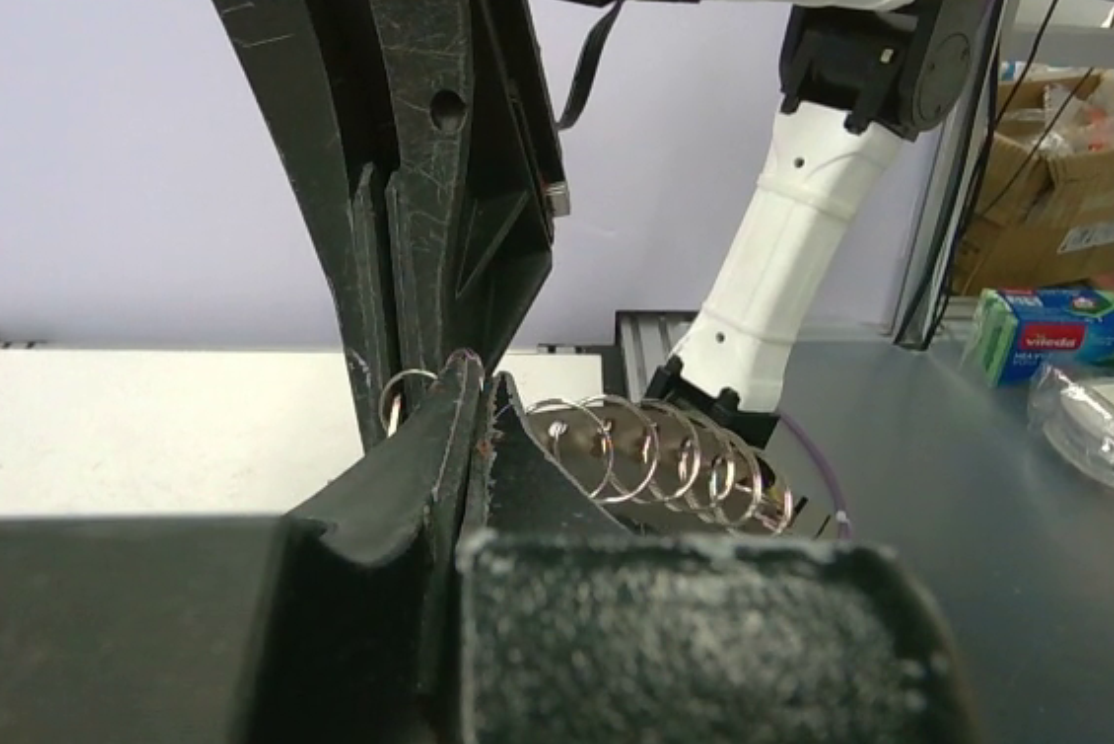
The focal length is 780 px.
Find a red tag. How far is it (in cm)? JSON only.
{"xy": [1042, 336], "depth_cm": 69.3}
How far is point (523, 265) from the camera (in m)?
0.208
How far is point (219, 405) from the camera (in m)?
0.764
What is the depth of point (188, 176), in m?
0.803
